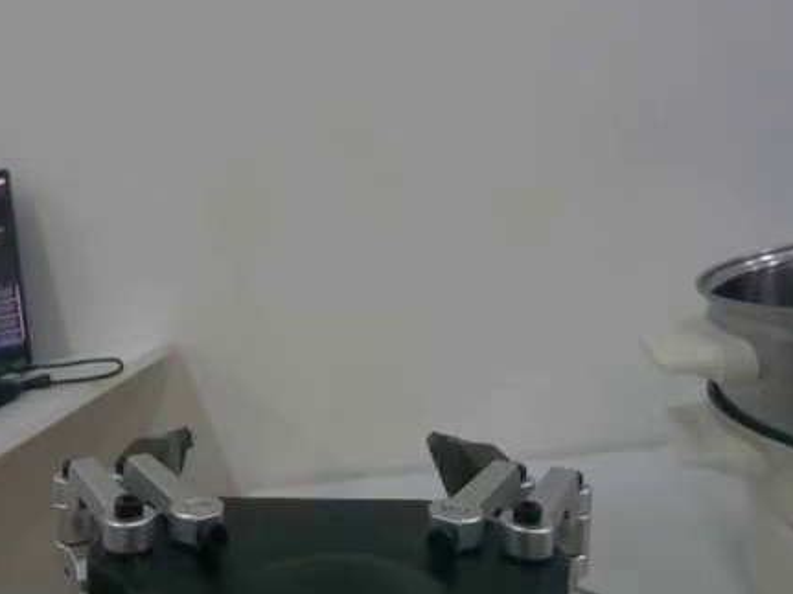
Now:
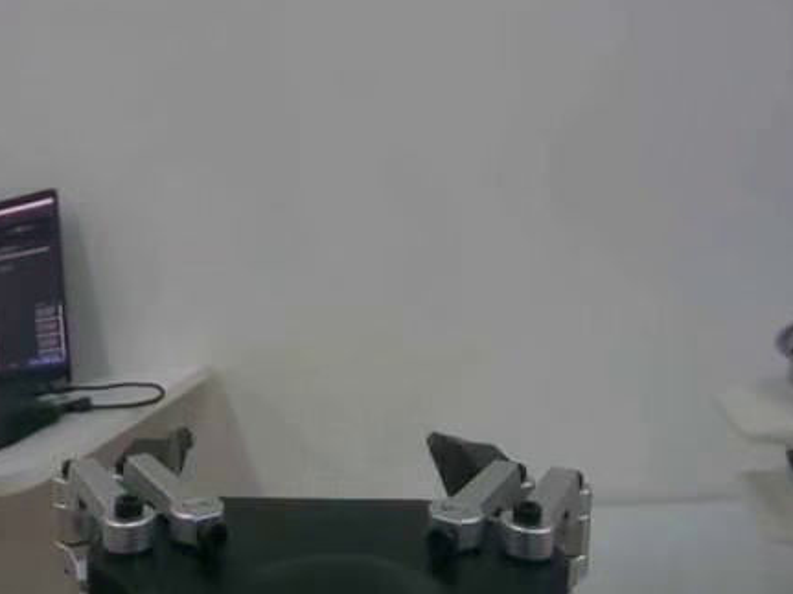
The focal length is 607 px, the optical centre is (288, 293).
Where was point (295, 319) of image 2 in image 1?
[253, 290]
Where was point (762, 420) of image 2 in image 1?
[680, 353]
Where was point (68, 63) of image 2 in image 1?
[14, 40]
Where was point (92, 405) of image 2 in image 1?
[52, 381]
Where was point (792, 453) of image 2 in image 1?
[710, 385]
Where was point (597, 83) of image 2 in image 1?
[536, 48]
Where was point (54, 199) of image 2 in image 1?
[6, 179]
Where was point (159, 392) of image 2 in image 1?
[118, 365]
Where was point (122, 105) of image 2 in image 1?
[71, 82]
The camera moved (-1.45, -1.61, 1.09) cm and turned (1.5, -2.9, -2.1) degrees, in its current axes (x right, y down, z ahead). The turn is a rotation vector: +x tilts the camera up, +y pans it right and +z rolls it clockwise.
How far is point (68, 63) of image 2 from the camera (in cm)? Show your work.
Match in image 1: (14, 40)
Lens distortion: small
Without the rotation = (14, 40) rotated by (-1.5, 2.9, 2.1) degrees = (62, 54)
Shift in y = 54 - 63 = -9 px, too small to triangulate
Depth by eye ~ 81.5 cm
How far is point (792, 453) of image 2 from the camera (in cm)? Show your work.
Match in image 1: (710, 385)
Lens distortion: small
Without the rotation = (710, 385) rotated by (-1.5, 2.9, 2.1) degrees = (755, 422)
Shift in x = 755 - 792 = -37 px
Pixels from centre = 755 - 288 = 467 px
Depth = (focal length * move right - pixels from centre * move ahead) / shift = (607 * (-1.45) - 467 * 1.09) / (-37) = (-880.15 - 509.03) / (-37) = -1389.18 / (-37) = 37.5 cm
